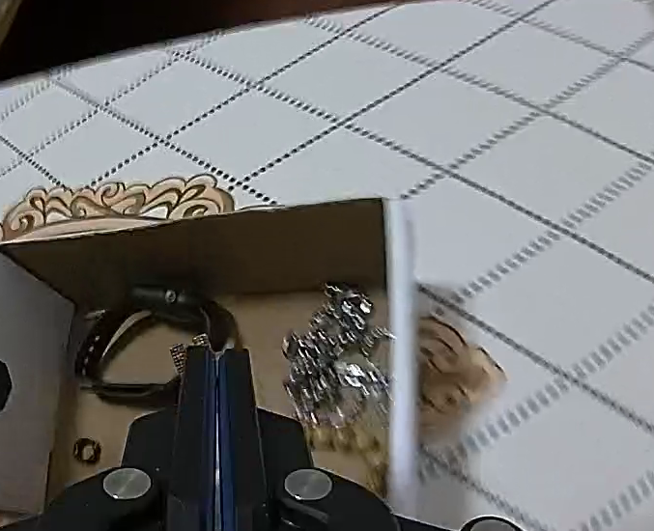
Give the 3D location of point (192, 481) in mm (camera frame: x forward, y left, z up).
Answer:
(84, 19, -33)

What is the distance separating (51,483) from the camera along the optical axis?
252 mm

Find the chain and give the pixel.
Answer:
[339,356]

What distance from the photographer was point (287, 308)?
268 mm

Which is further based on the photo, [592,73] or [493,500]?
[592,73]

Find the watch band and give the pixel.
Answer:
(133, 320)

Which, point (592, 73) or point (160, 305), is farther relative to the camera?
point (592, 73)

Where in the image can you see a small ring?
(85,451)

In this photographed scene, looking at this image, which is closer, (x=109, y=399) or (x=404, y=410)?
(x=404, y=410)

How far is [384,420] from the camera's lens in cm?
23.7

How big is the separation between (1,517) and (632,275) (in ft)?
0.977

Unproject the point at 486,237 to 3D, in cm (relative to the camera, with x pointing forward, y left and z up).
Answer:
(26.4, -7.3, 1.2)

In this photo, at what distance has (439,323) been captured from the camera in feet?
0.831

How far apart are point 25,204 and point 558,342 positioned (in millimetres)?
310

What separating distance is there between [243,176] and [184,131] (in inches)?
2.11

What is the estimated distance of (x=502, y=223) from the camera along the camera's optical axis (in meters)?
0.265

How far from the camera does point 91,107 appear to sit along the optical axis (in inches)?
14.11

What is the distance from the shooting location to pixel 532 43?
0.991 feet

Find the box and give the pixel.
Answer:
(24, 388)

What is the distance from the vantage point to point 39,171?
346mm

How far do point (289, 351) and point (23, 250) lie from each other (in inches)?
4.96
